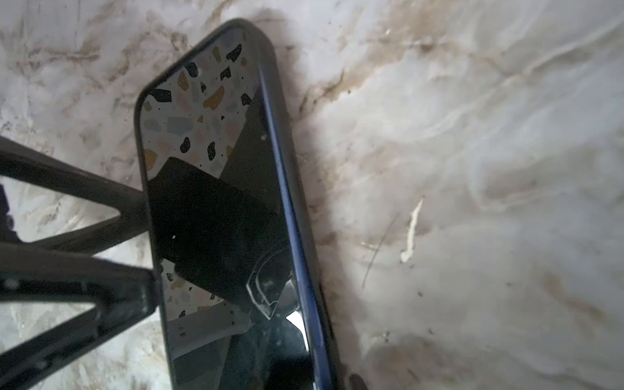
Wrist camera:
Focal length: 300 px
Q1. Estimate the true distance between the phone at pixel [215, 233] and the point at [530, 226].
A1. 9.6 cm

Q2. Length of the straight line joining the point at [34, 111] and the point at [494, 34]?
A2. 25.0 cm

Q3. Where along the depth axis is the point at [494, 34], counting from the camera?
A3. 8.6 cm

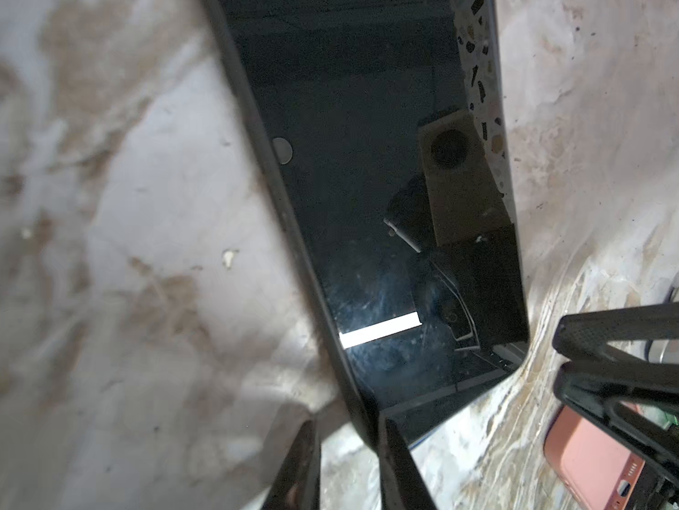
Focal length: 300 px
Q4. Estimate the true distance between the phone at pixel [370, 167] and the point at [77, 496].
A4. 10.1 cm

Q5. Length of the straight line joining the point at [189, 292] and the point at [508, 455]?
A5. 17.1 cm

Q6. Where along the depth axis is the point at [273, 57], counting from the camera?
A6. 7.5 cm

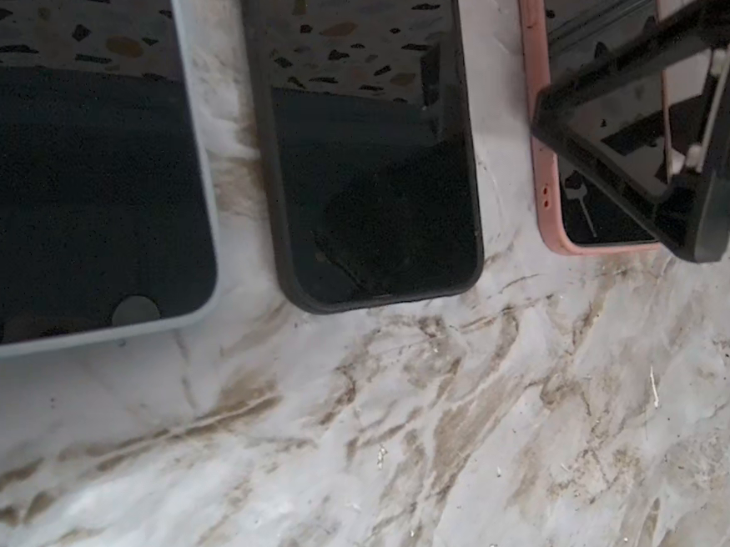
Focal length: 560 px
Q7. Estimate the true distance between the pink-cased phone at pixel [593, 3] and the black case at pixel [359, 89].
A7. 12.4 cm

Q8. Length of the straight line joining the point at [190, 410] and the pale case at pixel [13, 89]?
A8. 8.3 cm

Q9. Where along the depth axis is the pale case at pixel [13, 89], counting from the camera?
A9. 13.8 cm

